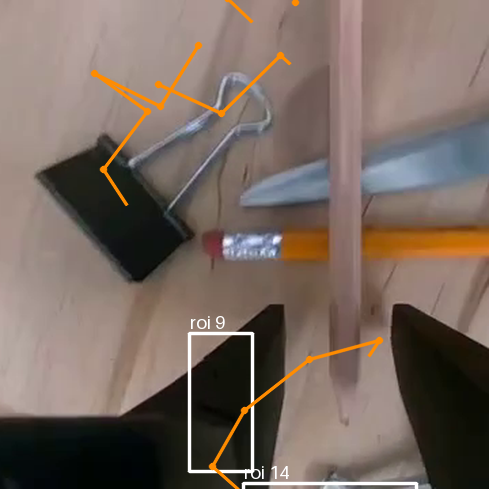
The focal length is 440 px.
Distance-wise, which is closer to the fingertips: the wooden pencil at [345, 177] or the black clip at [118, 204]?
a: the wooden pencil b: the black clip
a
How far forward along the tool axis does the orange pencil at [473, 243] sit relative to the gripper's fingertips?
0.005 meters.
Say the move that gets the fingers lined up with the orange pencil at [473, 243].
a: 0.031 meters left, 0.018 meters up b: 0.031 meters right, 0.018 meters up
b
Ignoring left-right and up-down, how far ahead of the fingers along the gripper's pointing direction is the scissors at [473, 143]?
0.013 meters.
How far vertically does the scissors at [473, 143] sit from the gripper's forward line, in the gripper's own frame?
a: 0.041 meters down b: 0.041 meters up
b
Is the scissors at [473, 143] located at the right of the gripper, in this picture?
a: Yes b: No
a
